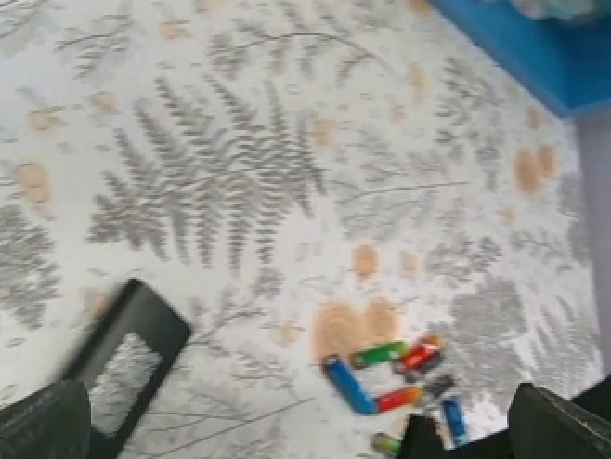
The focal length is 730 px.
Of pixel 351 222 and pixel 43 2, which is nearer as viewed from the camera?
pixel 43 2

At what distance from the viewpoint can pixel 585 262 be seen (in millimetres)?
681

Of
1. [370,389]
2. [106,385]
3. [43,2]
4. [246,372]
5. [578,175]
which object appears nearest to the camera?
[106,385]

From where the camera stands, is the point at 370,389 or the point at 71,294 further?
the point at 370,389

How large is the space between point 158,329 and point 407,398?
7.47 inches

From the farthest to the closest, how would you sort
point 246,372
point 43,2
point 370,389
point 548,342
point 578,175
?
point 578,175, point 548,342, point 370,389, point 246,372, point 43,2

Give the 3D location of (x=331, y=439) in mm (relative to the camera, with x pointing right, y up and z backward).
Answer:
(15, -118, -399)

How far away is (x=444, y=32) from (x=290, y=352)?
0.931 feet

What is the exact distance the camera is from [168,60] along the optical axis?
35.8cm

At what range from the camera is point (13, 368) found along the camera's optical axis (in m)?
0.278

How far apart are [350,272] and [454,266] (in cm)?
11.3

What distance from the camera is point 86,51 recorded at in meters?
0.326

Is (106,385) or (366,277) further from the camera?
(366,277)

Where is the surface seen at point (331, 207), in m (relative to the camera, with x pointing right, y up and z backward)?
(0.015, 0.012, -0.428)

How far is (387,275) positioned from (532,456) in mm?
324

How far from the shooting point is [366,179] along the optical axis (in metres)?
0.456

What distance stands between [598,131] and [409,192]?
0.341m

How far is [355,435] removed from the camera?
1.357 ft

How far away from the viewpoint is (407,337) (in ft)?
1.518

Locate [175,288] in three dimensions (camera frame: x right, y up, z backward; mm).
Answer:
(-61, -28, -339)

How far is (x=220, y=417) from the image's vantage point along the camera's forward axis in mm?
345

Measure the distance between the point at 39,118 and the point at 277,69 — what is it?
0.487 feet

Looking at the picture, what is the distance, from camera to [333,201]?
1.413ft
